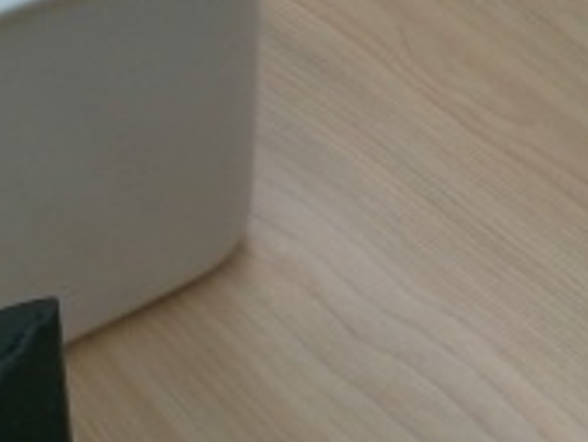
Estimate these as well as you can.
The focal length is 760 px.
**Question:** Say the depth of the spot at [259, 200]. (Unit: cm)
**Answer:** Approx. 29.6 cm.

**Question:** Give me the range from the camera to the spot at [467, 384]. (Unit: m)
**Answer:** Approx. 0.258 m.

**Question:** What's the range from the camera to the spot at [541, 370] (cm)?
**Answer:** Approx. 26.1 cm.

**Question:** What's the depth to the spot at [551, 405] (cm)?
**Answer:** Approx. 25.4 cm.

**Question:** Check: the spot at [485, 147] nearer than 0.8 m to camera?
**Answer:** Yes.

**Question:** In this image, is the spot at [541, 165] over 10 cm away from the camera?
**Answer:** Yes.

